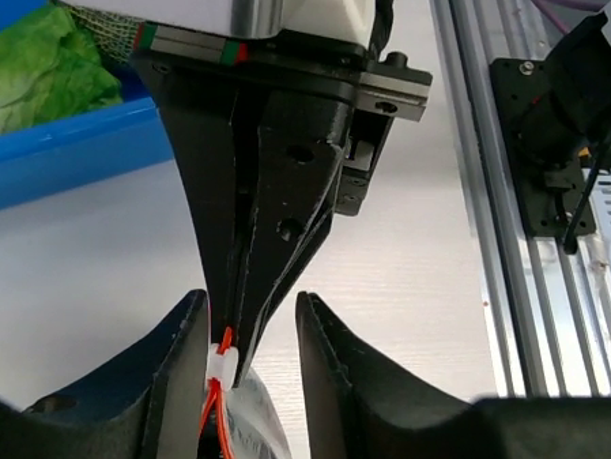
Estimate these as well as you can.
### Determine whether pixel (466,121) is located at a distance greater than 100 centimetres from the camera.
No

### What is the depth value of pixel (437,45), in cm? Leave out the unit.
58.5

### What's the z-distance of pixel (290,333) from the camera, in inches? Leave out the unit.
17.1

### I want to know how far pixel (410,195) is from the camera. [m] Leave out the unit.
0.505

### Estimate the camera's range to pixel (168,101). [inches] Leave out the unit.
5.5

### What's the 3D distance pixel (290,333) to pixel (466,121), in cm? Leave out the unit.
28.7

